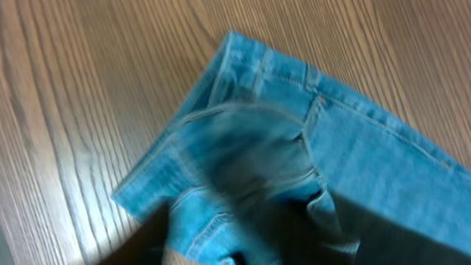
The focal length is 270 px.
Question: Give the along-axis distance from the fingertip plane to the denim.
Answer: 14.1 centimetres

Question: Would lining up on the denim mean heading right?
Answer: yes

